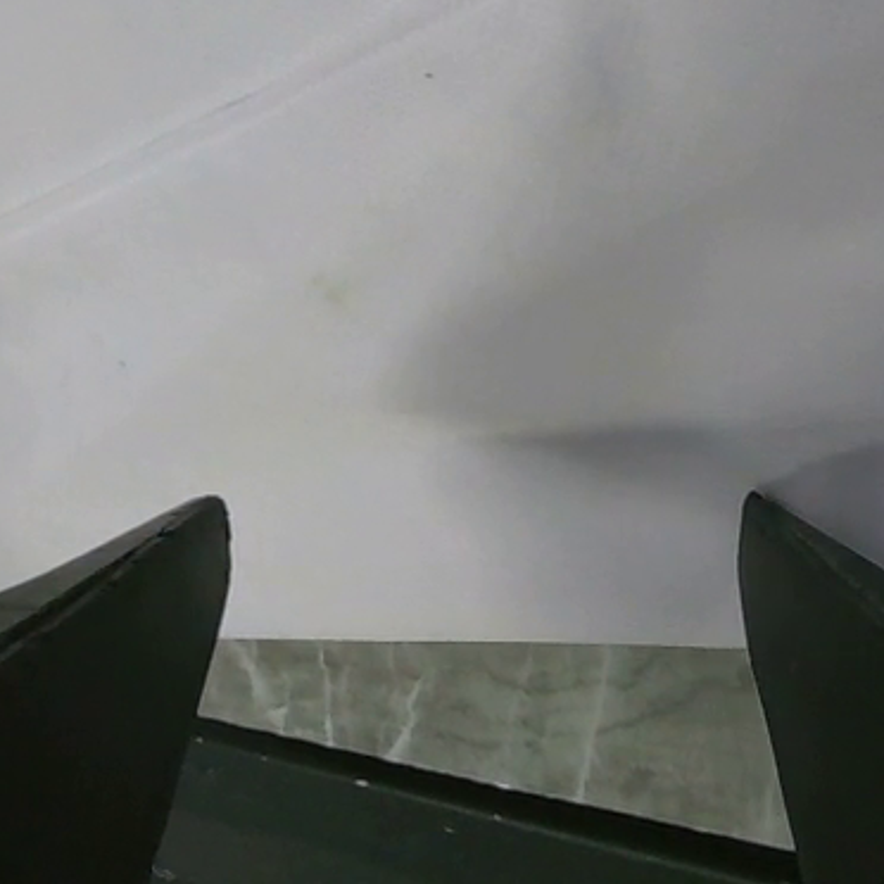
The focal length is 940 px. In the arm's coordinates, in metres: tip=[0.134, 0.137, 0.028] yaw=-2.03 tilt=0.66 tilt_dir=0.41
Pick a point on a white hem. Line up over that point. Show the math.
White hem: at (495, 272)
Going straight down, the gripper lands at: (554, 459)
Offset right in the picture: about -0.012 m
Offset up in the picture: about 0.033 m
Picture right, in the arm's axes = (cos(yaw), sin(yaw)) = (cos(-2.03), sin(-2.03)) = (-0.443, -0.896)
Picture up, in the arm's axes = (-sin(yaw), cos(yaw)) = (0.896, -0.443)
Move = offset right * picture right + offset up * picture up = -0.012 * (-0.443, -0.896) + 0.033 * (0.896, -0.443) = (0.035, -0.004) m
Target = tip + move = (0.134, 0.137) + (0.035, -0.004) = (0.169, 0.133) m
Distance to move = sqrt(0.035^2 + (-0.004)^2) = 0.035 m
Lined up already (within 0.02 m)? 0.035 >= 0.02, so no
